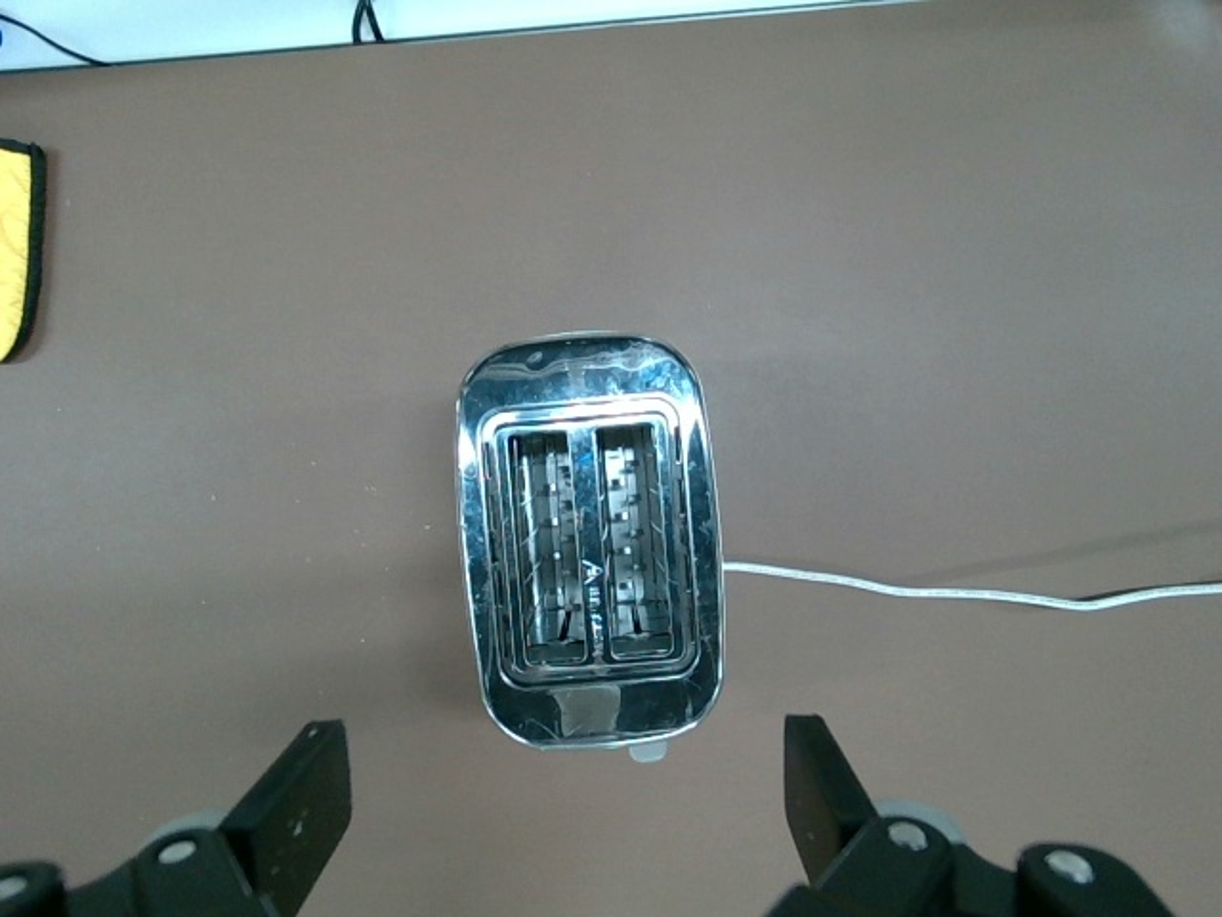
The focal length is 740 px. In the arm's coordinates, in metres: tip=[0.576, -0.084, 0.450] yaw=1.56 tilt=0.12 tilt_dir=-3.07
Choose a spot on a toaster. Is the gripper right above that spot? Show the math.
Toaster: at (589, 554)
Spot straight below the gripper: (598, 562)
Error right in the picture ≈ -0.006 m
Error up in the picture ≈ 0.004 m
Picture right, in the arm's axes = (cos(yaw), sin(yaw)) = (cos(1.56), sin(1.56)) = (0.011, 1.000)
Picture up, in the arm's axes = (-sin(yaw), cos(yaw)) = (-1.000, 0.011)
Move = error right × picture right + error up × picture up = -0.006 × (0.011, 1.000) + 0.004 × (-1.000, 0.011) = (-0.004, -0.006) m
Goal = tip + move = (0.576, -0.084) + (-0.004, -0.006) = (0.572, -0.090) m
Length of the move = √((-0.004)² + (-0.006)²) = 0.007 m
Lined up (within 0.02 m)? 0.007 < 0.02, so yes
